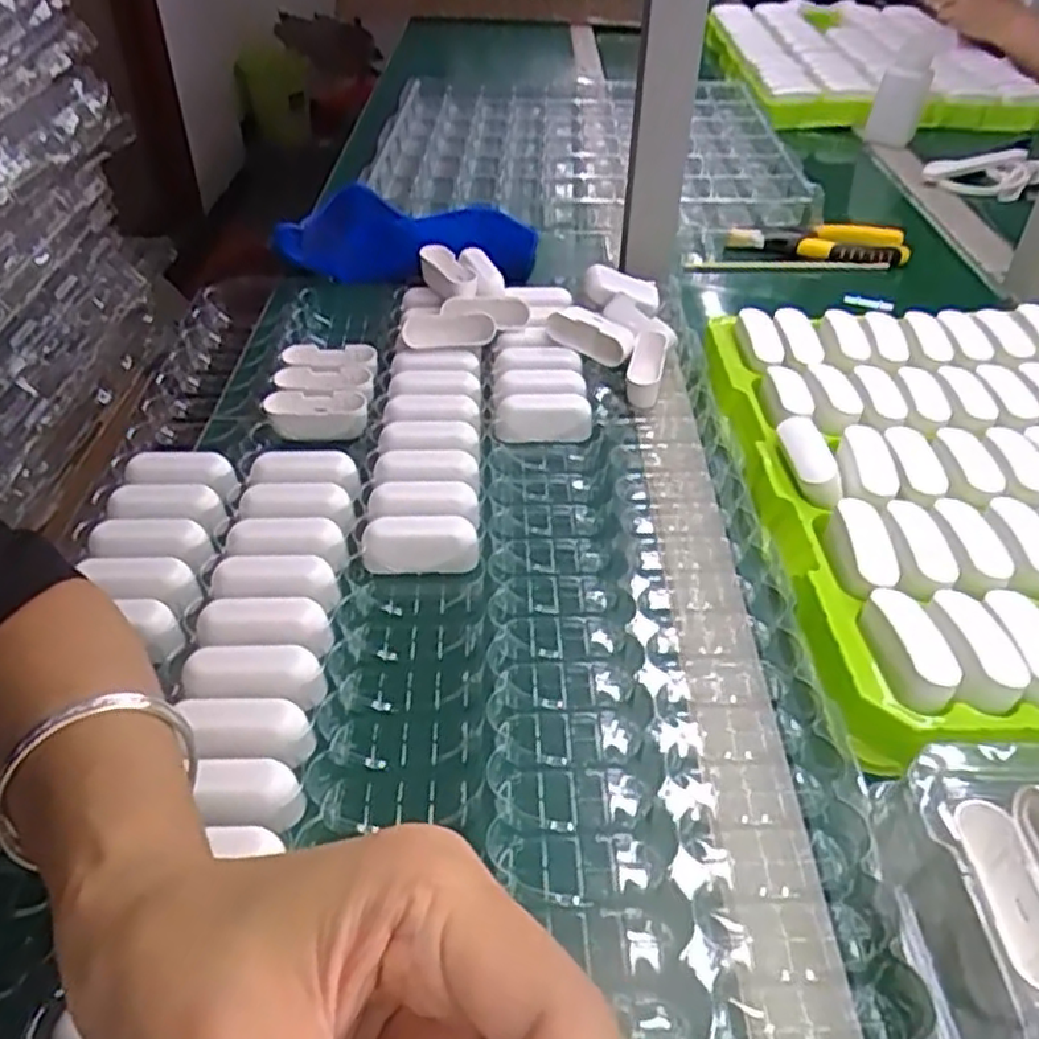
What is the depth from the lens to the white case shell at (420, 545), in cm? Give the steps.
Opposite edges: (360, 545), (479, 544)
Real span across the line of sight ≈ 6.7 cm
Span in pixels = sqrt((479 - 360)^2 + (545 - 544)^2) = 119 px
Focal length ≈ 850 px
Distance = focal length * real span / span in pixels = 850 * 6.7 / 119 = 47.9 cm
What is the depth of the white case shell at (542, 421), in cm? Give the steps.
Opposite edges: (493, 419), (592, 417)
Real span across the line of sight ≈ 6.6 cm
Span in pixels = sqrt((592 - 493)^2 + (419 - 417)^2) = 99 px
Distance = focal length * real span / span in pixels = 850 * 6.6 / 99 = 56.7 cm
